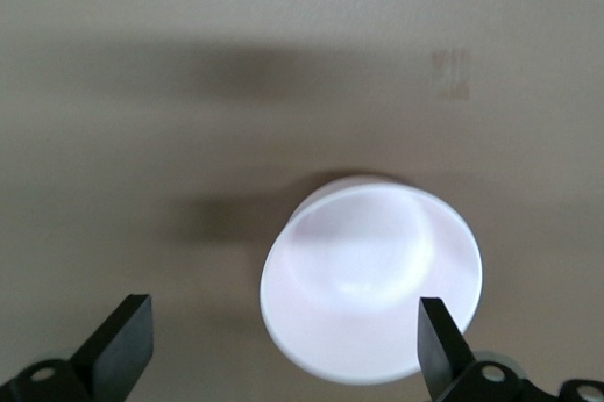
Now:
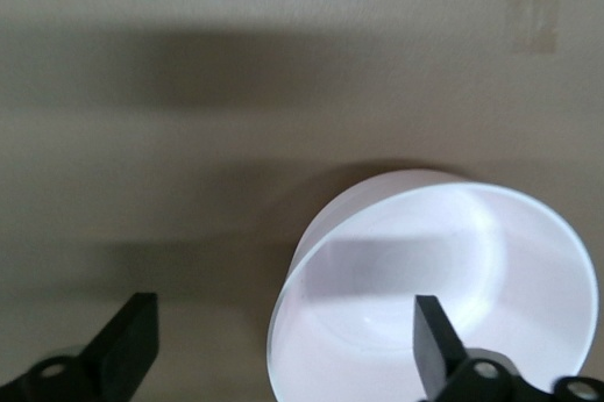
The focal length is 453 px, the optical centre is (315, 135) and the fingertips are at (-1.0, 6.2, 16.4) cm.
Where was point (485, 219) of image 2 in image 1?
[418, 215]
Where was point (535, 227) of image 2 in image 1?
[450, 227]
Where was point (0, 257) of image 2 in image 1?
[91, 208]
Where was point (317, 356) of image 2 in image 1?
[297, 300]
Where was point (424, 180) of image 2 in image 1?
[379, 181]
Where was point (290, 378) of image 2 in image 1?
[276, 308]
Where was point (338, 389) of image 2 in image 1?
[310, 324]
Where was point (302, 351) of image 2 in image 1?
[286, 294]
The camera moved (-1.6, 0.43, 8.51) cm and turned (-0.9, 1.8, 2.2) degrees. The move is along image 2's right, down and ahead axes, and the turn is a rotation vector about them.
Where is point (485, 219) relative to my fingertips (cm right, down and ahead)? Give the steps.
Same point in image 1: (418, 215)
Lens distortion: small
With the camera's turn undone = (418, 215) rotated by (0.9, -1.8, -2.2) degrees = (406, 203)
Shift in x = 406 − 485 = -79 px
Pixels from centre = 406 − 315 = 91 px
Depth = (focal length × move right − pixels from centre × move ahead) ÷ shift = (453 × (-1.6) − 91 × 8.51) ÷ (-79) = (-724.8 − 774.41) ÷ (-79) = -1499.21 ÷ (-79) = 19.0 cm
Right of the camera = (x − centre x) × depth ÷ focal length = (485 − 315) × 19.0 ÷ 453 = 7.1 cm
Down from the camera = (y − centre y) × depth ÷ focal length = (219 − 135) × 19.0 ÷ 453 = 3.5 cm
Offset = (right, down, depth) − fingertips = (7.1, 3.5, 19.0) − (-1.0, 6.2, 16.4) = (8.1, -2.7, 2.6) cm
If I closed now, would that point be between the fingertips? no
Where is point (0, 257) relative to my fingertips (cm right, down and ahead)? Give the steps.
Same point in image 1: (91, 208)
Lens distortion: small
With the camera's turn undone = (91, 208) rotated by (0.9, -1.8, -2.2) degrees = (77, 211)
Shift in x = 77 − 0 = 77 px
Pixels from centre = 77 − 315 = -238 px
Depth = (focal length × move right − pixels from centre × move ahead) ÷ shift = (453 × (-1.6) − (-238) × 8.51) ÷ 77 = (-724.8 − (-2025.38)) ÷ 77 = 1300.58 ÷ 77 = 16.9 cm
Right of the camera ≈ -11.9 cm
Down from the camera ≈ 4.6 cm
Offset = (right, down, depth) − fingertips = (-11.9, 4.6, 16.9) − (-1.0, 6.2, 16.4) = (-10.9, -1.6, 0.5) cm
If I closed now, would that point be between the fingertips? no
